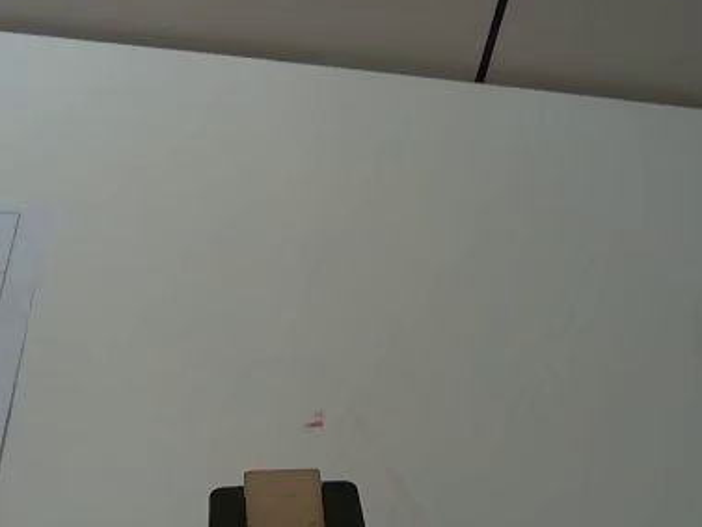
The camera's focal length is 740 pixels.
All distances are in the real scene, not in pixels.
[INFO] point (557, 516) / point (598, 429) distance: 0.038m
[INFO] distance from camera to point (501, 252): 0.307m
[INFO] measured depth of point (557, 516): 0.237m
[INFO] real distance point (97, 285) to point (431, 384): 0.129m
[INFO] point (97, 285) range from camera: 0.269m
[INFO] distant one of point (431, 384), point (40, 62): Point (40, 62)
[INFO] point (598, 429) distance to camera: 0.260m
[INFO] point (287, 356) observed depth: 0.262m
